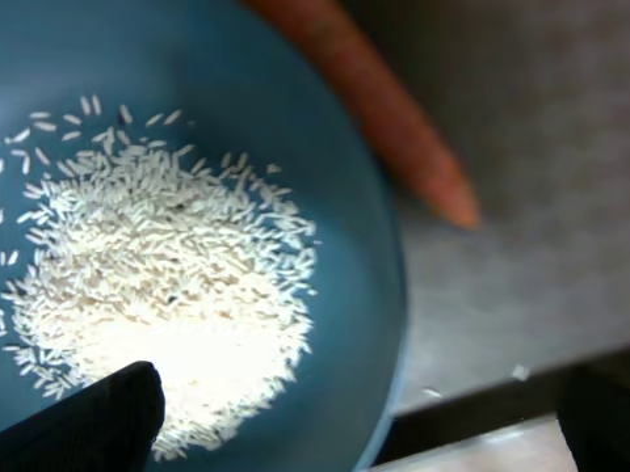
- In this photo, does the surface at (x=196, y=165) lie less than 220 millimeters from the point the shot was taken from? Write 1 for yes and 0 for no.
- 1
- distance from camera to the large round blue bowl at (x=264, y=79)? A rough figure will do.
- Approximately 141 millimeters
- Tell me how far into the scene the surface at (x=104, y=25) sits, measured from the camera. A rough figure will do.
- Approximately 145 millimeters
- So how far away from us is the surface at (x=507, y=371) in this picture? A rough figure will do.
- Approximately 171 millimeters
